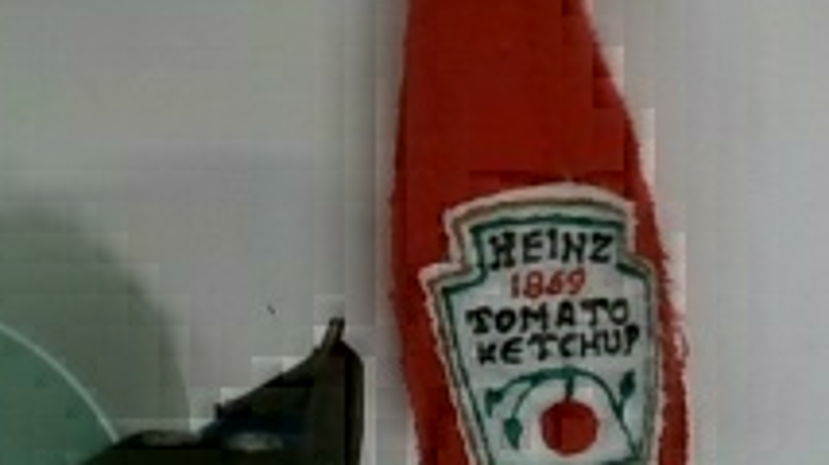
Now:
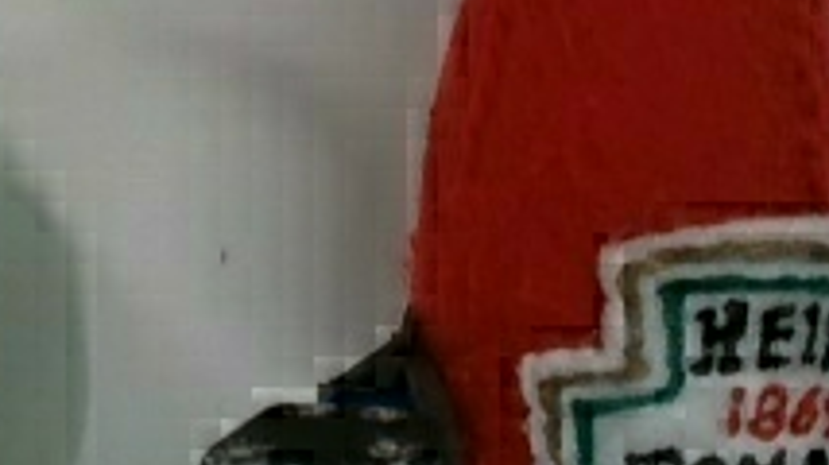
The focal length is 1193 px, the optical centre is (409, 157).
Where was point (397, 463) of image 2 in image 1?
on the gripper
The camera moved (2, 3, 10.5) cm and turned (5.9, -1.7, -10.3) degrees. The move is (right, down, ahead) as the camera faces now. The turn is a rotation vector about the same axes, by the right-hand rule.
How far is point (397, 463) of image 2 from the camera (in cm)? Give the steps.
In image 1: it moves with the camera, so can't triangulate
Estimated depth ≈ 11.8 cm
